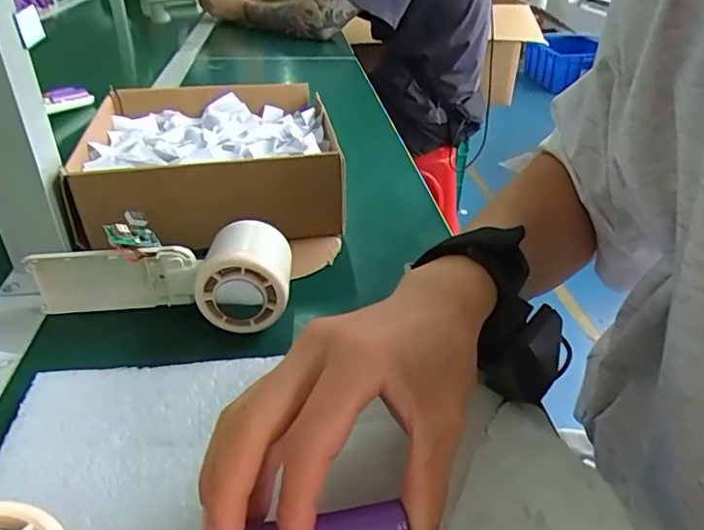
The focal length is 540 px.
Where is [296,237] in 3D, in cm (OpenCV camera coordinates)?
(-4.4, -2.2, 43.7)

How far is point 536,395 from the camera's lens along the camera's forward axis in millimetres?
274

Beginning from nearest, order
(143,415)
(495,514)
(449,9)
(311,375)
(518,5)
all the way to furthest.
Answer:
(311,375), (495,514), (143,415), (449,9), (518,5)

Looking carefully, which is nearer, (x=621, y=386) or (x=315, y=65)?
(x=621, y=386)

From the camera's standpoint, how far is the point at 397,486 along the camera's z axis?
267 mm

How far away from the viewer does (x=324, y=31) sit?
1143 millimetres

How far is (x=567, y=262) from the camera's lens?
0.361m

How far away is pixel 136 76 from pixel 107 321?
225.4 centimetres

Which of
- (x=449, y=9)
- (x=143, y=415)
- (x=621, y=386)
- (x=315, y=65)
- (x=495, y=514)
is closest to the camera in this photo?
(x=495, y=514)

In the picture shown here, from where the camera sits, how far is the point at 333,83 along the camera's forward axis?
1.035m

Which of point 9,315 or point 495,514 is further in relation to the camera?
point 9,315

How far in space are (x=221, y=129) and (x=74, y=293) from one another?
20.4 centimetres

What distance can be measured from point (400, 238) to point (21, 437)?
29.7cm

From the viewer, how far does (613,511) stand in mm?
237

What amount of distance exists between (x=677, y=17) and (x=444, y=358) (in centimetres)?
18.2

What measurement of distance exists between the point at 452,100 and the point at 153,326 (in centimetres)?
112.7

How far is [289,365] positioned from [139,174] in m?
0.236

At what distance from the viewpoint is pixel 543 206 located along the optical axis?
13.85 inches

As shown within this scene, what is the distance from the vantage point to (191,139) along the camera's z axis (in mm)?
471

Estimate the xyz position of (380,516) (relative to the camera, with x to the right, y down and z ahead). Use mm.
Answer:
(11, 97, 209)

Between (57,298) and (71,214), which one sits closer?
(57,298)

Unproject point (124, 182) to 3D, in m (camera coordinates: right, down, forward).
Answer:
(-0.161, -0.058, 0.385)

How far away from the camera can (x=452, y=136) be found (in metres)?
1.403
